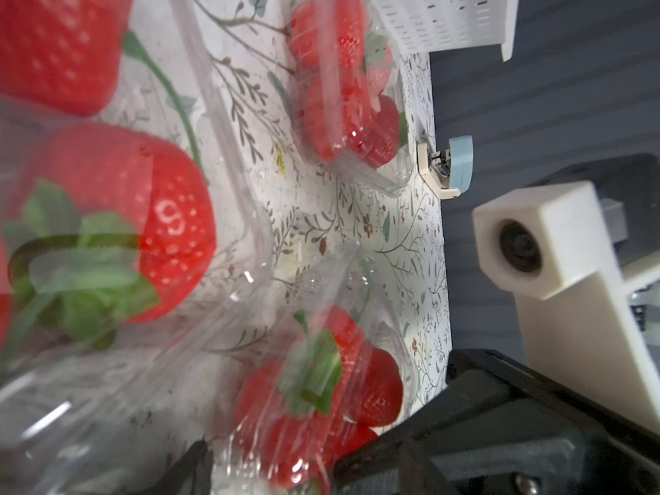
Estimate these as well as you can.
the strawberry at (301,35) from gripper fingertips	17.8 centimeters
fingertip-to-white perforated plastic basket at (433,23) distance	34.5 centimeters
